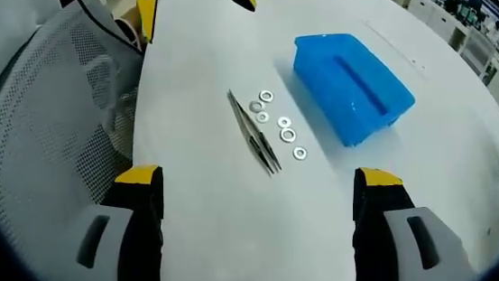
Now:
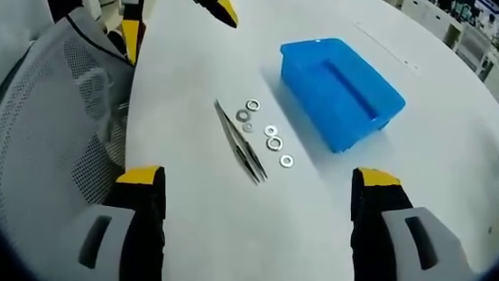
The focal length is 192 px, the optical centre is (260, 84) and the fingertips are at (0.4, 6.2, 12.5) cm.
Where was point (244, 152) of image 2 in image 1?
[258, 142]
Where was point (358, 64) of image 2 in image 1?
[370, 60]
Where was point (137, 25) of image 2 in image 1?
[154, 2]
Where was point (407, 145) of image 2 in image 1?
[414, 143]
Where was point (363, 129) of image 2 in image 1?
[373, 124]
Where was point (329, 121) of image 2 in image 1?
[343, 114]
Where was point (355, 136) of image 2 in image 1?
[367, 131]
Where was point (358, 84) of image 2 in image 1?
[369, 80]
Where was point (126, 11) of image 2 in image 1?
out of view
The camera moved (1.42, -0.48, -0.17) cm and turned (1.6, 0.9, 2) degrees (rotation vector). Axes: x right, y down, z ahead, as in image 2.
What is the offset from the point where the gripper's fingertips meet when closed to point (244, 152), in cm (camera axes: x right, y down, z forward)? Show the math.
In image 1: (258, 142)
Lens distortion: small
With the camera's turn undone = (258, 142) rotated by (-1.6, -0.9, -2) degrees = (257, 148)
Disparity in x = 257 - 244 = 13 px
Pixels from centre = 257 - 260 = -3 px
Depth = (focal length × move right - pixels from centre × move ahead) / disparity = (192 × 1.42 - (-3) × (-0.17)) / 13 = (272.64 - 0.51) / 13 = 272.13 / 13 = 20.9 cm
Right of the camera ≈ -1.8 cm
Down from the camera ≈ 7.7 cm
From the fingertips = (right, down, depth) - fingertips = (-1.8, 7.7, 20.9) - (0.4, 6.2, 12.5) = (-2.2, 1.5, 8.4) cm
Would the fingertips close on that exact spot? no
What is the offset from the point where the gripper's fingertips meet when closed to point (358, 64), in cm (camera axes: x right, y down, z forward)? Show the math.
In image 1: (370, 60)
Lens distortion: too large to triangulate
Depth ≈ 27.8 cm
Right of the camera ≈ 15.7 cm
Down from the camera ≈ -3.3 cm
From the fingertips = (right, down, depth) - fingertips = (15.7, -3.3, 27.8) - (0.4, 6.2, 12.5) = (15.3, -9.5, 15.3) cm
Would the fingertips close on that exact spot? no
